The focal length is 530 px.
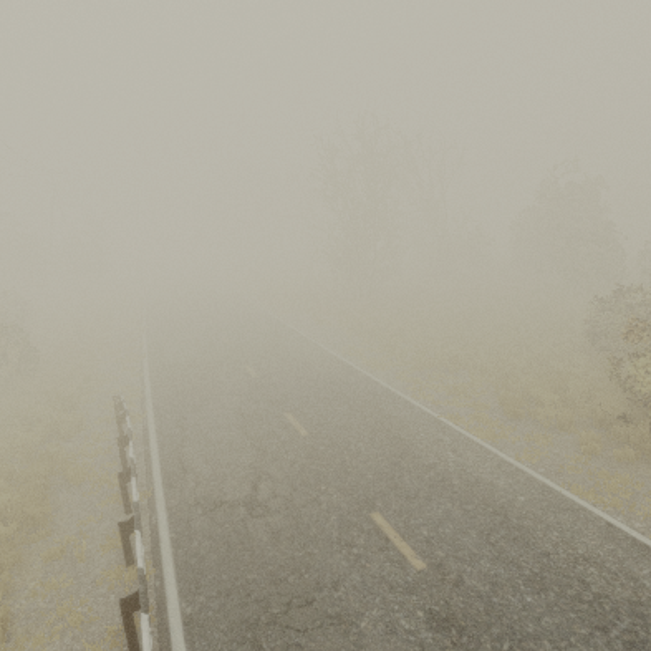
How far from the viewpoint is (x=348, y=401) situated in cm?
1565

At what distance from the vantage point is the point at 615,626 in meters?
6.57

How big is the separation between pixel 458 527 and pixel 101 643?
18.9 feet

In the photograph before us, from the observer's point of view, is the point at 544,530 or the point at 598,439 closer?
the point at 544,530

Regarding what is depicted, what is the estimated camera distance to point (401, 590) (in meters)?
7.57

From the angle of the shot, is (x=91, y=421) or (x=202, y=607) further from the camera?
(x=91, y=421)

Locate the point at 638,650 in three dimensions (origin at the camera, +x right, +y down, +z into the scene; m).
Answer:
(3.81, 3.96, 6.19)

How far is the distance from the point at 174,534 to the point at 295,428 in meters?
4.75

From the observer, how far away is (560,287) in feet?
102

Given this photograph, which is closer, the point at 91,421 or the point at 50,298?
the point at 91,421

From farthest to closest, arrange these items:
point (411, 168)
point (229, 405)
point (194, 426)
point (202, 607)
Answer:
point (411, 168), point (229, 405), point (194, 426), point (202, 607)

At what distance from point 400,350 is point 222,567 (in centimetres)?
1303

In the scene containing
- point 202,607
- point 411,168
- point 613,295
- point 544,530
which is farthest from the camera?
point 411,168

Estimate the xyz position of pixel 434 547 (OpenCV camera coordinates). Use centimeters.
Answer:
(179, 364, 847)

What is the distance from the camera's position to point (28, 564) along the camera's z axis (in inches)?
377

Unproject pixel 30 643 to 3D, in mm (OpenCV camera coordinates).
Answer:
(-4264, 4628, 7641)

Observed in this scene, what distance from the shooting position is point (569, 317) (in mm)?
24828

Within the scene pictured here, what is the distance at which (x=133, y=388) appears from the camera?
19240 millimetres

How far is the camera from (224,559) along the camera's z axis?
28.9 ft

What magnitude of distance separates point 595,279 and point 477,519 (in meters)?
25.9

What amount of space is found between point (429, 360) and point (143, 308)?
25863 millimetres

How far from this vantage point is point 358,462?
11.7 meters
